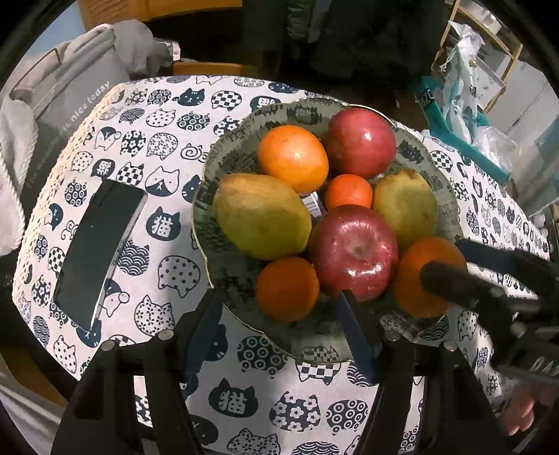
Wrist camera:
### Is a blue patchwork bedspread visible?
no

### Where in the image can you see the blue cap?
not in the image

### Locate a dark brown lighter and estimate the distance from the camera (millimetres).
no dark brown lighter in view

